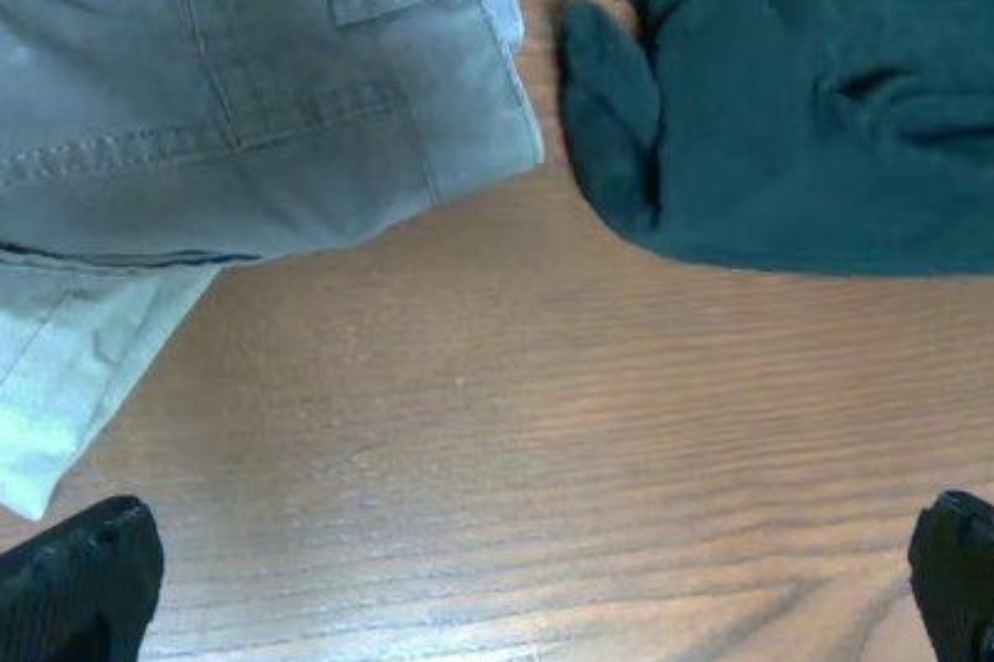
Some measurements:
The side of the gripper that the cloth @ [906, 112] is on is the right.
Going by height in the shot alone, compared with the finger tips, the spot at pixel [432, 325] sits higher.
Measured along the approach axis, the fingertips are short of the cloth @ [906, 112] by 306 millimeters.
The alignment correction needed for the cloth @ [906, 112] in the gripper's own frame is 176 millimeters to the right and 36 millimeters down.
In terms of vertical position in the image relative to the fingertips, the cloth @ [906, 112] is further up.
